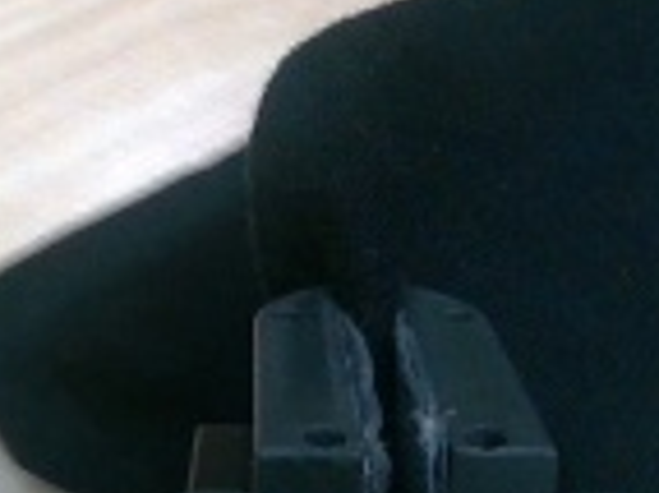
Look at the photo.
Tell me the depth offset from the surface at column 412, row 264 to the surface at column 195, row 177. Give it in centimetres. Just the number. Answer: 9.7
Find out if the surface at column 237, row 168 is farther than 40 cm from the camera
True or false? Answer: False
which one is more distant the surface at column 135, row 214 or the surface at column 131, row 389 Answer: surface at column 135, row 214
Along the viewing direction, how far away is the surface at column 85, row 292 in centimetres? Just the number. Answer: 20.4
